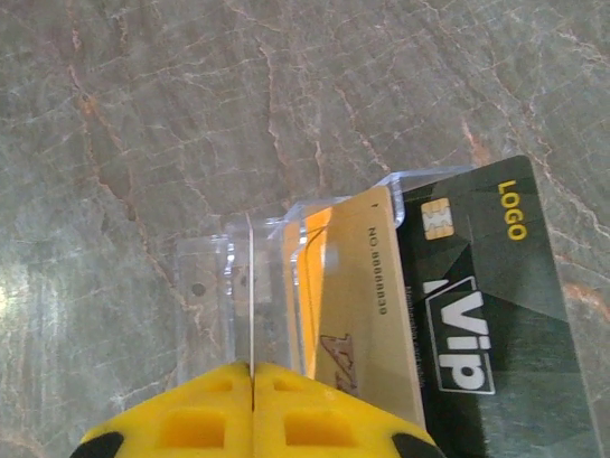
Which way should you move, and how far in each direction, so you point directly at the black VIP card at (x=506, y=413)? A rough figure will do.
right by 0.06 m, then down by 0.02 m
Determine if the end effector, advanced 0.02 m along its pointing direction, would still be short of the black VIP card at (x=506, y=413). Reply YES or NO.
NO
